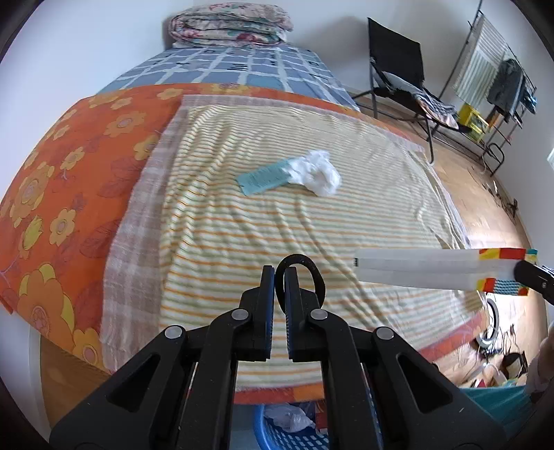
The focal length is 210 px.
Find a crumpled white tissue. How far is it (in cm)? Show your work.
Position in the image: (317, 171)
Edges: (303, 156), (323, 196)
Size in pixels = √((323 - 303)² + (196 - 156)²) = 45 px
Physical size ≈ 6.0 cm
Depth = focal length × physical size / size in pixels = 210 × 6.0 / 45 = 28.0 cm
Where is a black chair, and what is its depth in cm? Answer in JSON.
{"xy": [398, 69], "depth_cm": 108.8}
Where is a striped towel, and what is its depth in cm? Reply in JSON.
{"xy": [277, 225], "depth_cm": 25.4}
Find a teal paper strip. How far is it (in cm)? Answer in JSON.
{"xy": [262, 178], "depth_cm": 28.4}
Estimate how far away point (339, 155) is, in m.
0.37
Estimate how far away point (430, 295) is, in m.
0.24
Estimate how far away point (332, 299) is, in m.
0.22
